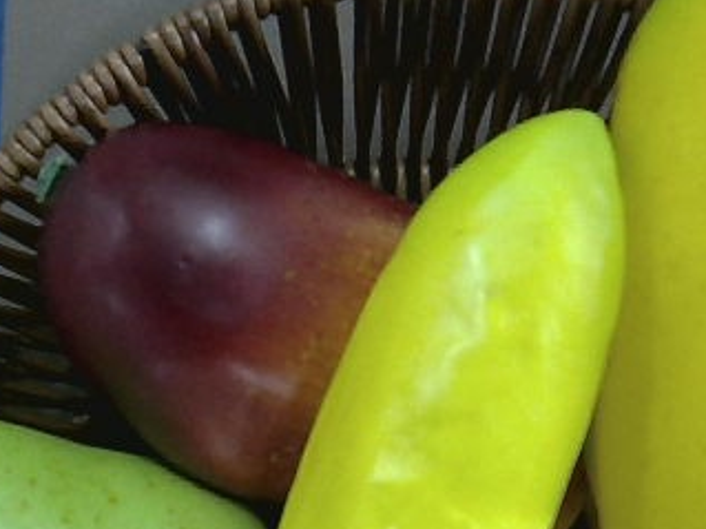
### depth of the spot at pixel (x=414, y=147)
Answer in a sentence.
The z-distance from the camera to the spot at pixel (x=414, y=147) is 234 mm.

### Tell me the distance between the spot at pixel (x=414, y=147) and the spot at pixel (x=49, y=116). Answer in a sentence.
The segment joining the spot at pixel (x=414, y=147) and the spot at pixel (x=49, y=116) has a length of 81 mm.

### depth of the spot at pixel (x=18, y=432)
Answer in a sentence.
From the viewpoint of this photo, the spot at pixel (x=18, y=432) is 187 mm away.

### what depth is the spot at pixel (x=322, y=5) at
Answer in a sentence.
As far as I can tell, the spot at pixel (x=322, y=5) is 204 mm from the camera.

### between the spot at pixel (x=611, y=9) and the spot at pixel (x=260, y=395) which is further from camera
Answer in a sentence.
Between the spot at pixel (x=611, y=9) and the spot at pixel (x=260, y=395), the greater distance from the camera belongs to the spot at pixel (x=611, y=9).

